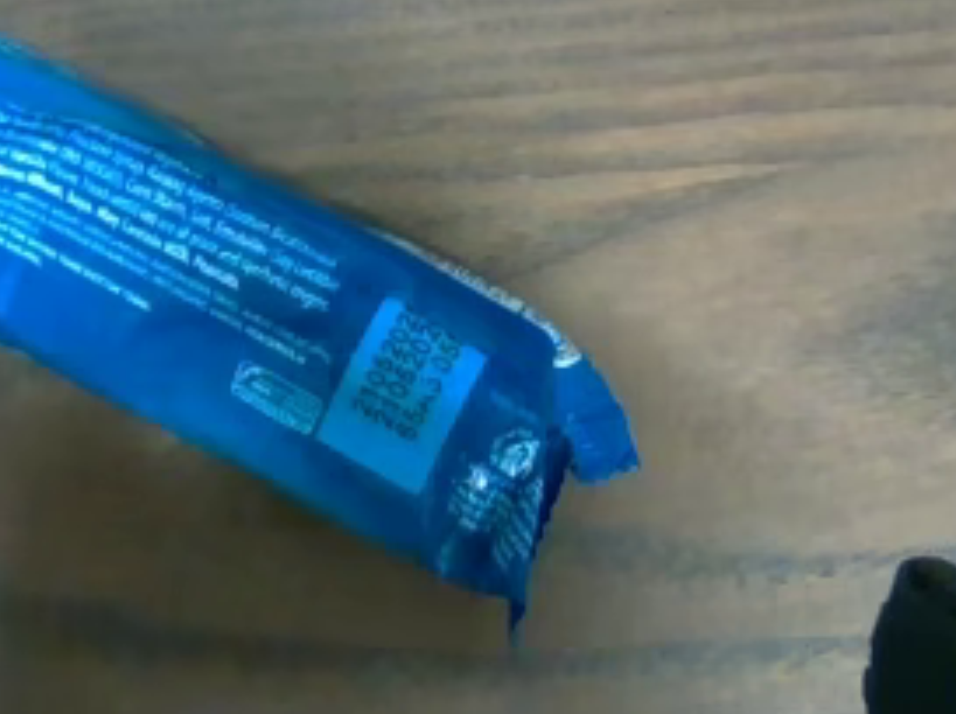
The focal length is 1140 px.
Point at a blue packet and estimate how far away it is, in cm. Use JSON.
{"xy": [323, 355], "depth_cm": 16.5}
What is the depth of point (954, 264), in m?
0.214
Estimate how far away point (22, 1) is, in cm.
23.7
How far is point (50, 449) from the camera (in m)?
0.199
